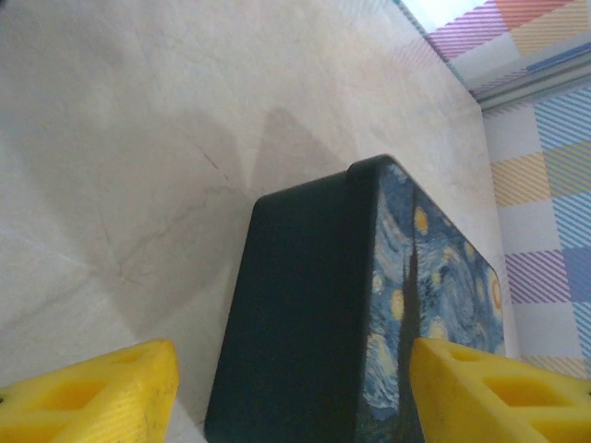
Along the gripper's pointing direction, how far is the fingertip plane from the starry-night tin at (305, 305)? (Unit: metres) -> The starry-night tin at (305, 305) is 0.044 m ahead.
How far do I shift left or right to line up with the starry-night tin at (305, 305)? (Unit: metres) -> Roughly 0.005 m right for the starry-night tin at (305, 305).
